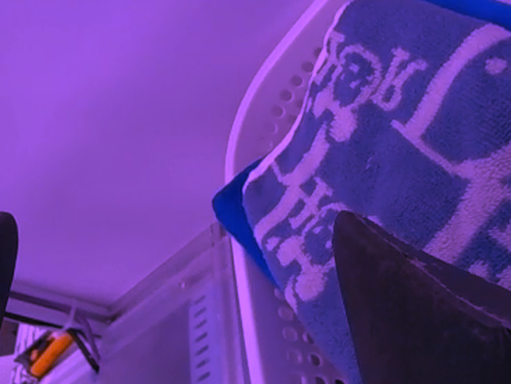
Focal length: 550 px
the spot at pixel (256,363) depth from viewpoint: 27 cm
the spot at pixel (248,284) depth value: 30 cm
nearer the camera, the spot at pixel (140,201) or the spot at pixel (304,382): The spot at pixel (304,382)
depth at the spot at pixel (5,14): 32 cm
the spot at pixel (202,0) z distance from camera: 33 cm
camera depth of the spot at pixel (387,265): 12 cm
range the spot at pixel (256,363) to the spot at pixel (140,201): 25 cm
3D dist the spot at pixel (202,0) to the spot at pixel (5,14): 12 cm
